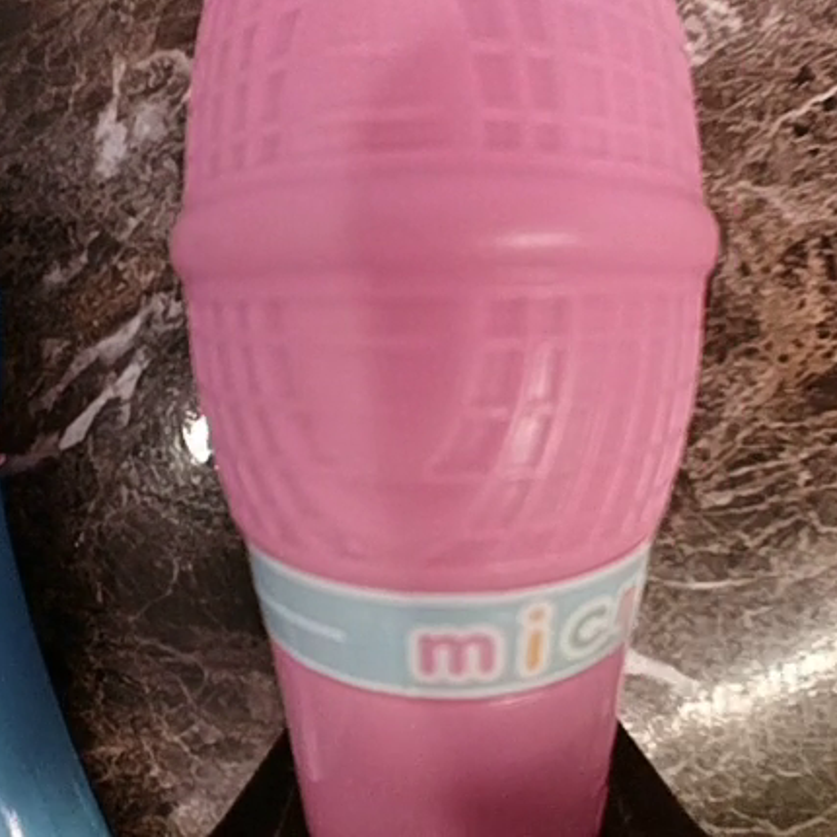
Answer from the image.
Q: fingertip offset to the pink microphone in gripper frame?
left: 2 millimeters; up: 77 millimeters; back: 19 millimeters
